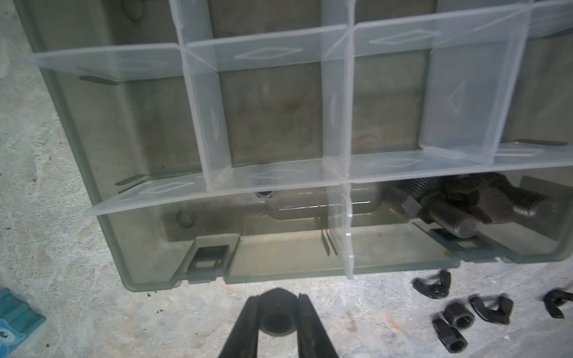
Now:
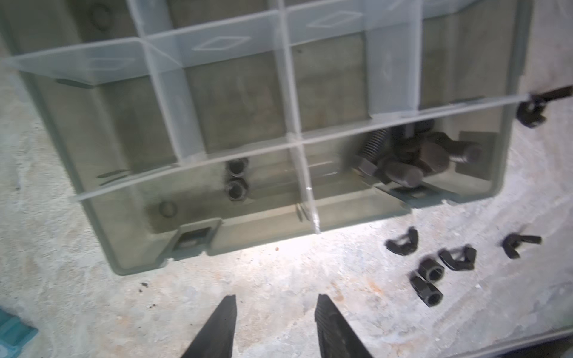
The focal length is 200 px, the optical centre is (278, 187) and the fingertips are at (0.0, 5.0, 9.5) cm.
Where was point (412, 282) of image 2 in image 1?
[434, 324]
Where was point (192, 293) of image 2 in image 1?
[201, 304]
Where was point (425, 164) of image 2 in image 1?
[483, 213]
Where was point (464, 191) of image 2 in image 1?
[523, 249]
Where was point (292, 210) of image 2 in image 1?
[317, 236]
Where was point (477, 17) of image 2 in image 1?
[568, 46]
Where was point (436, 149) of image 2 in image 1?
[498, 197]
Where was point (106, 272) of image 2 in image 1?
[116, 273]
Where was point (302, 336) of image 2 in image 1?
out of view
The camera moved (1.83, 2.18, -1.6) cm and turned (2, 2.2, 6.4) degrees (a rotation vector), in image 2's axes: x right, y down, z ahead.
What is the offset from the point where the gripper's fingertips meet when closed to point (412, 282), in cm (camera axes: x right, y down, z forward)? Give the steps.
Match in image 1: (434, 324)
Lens distortion: small, but non-square pixels can throw off triangulation
Depth by eye ≈ 22.5 cm
Right of the camera ≈ 15.1 cm
Down from the camera ≈ 10.1 cm
Offset = (right, down, depth) - fingertips = (15.1, 10.1, 22.5) - (0.0, 5.0, 9.5) = (15.1, 5.1, 13.0) cm
Is that point where the fingertips would close? no
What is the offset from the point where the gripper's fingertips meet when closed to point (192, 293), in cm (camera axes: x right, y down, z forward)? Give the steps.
Match in image 1: (201, 304)
Lens distortion: small
Corrected for the turn = (201, 304) rotated by (-2, -2.2, -6.4) degrees = (205, 324)
Disparity in y = 324 - 293 = 31 px
Pixels from centre = 324 - 187 = 137 px
Depth = (focal length * move down - pixels from centre * move ahead) / disparity = (200 * 2.18 - 137 * (-1.6)) / 31 = (436 - (-219.2)) / 31 = 655.2 / 31 = 21.1 cm
Right of the camera ≈ -9.0 cm
Down from the camera ≈ 10.4 cm
Offset = (right, down, depth) - fingertips = (-9.0, 10.4, 21.1) - (0.0, 5.0, 9.5) = (-9.0, 5.4, 11.6) cm
Is that point where the fingertips would close? no
